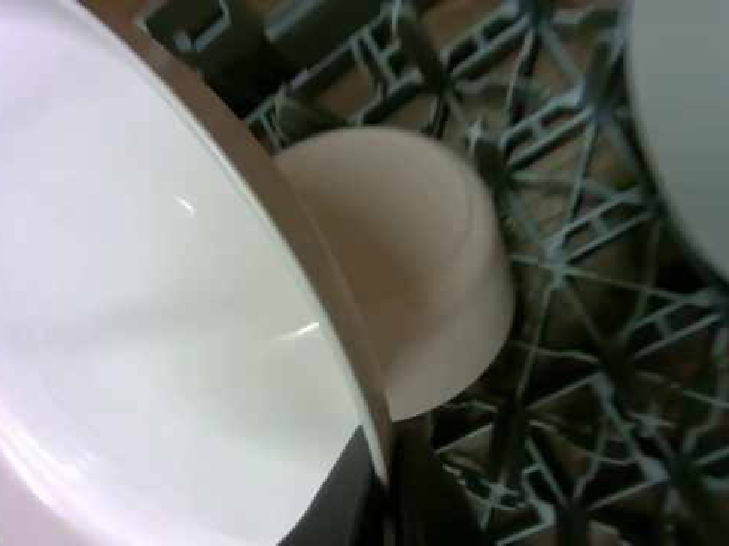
For the small white cup at (407, 260) versus point (682, 153), the deeper object is the small white cup at (407, 260).
Relative to the camera, point (467, 246) sits at a depth of 6.2 in.
Point (688, 401) has a depth from the camera of 8.1 in.
Taking depth into account, the small white cup at (407, 260) and point (219, 81) are 5.6 in apart.
The distance from the camera to point (549, 301) is 8.8 in.
As the crow flies, point (371, 185) to point (549, 301) is 4.3 in.
By my estimate, point (722, 72) is 4.4 in from the camera.
In camera coordinates, point (219, 81) has a depth of 9.2 in.
